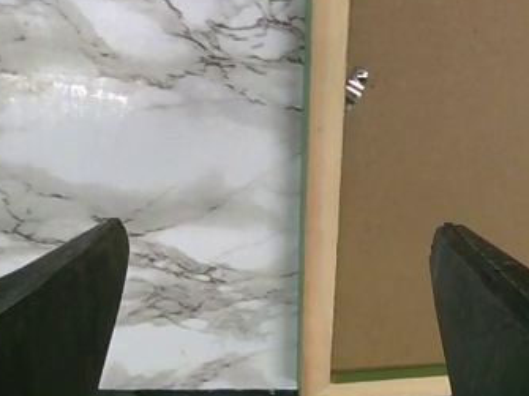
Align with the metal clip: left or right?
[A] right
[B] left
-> [A] right
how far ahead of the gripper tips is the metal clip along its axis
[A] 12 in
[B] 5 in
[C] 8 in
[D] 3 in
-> [B] 5 in
